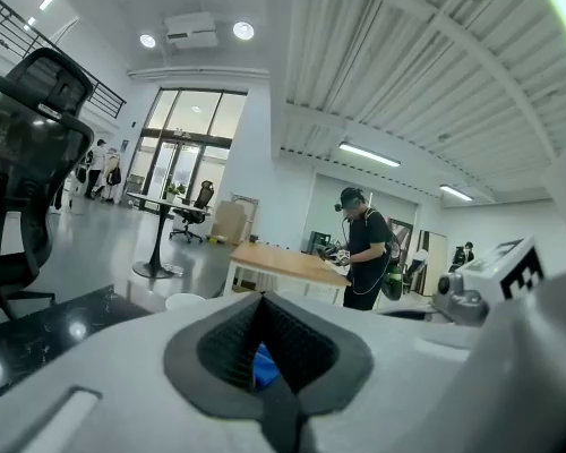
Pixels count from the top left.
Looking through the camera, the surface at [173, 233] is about three hundred nine centimetres away.
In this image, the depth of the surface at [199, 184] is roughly four hundred seventy-three centimetres.
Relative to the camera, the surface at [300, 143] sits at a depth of three hundred eighty-nine centimetres.
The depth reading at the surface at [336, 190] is four hundred seventy-six centimetres.
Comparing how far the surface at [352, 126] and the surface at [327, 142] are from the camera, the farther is the surface at [327, 142].
